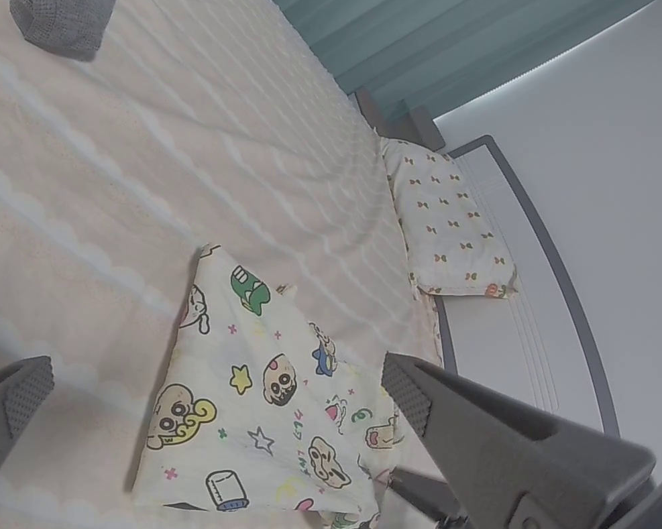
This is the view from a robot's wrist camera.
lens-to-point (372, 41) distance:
139.5 cm
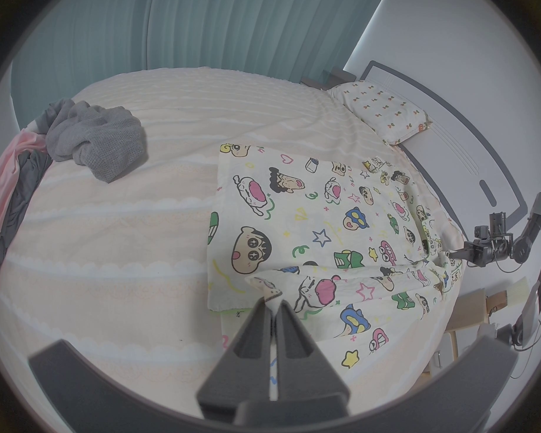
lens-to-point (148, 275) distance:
11.5 cm
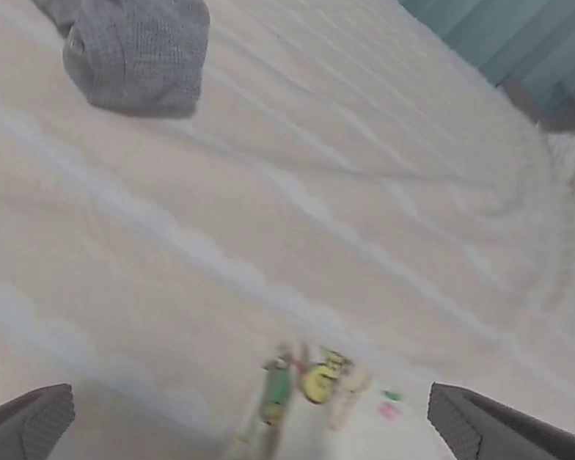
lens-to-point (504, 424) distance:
7.2 cm
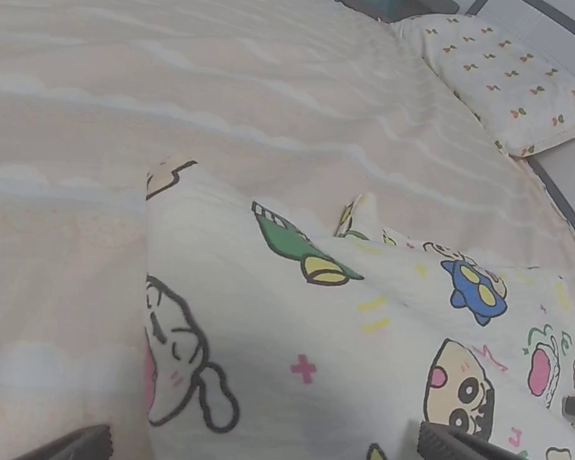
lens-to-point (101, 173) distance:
13.4 cm
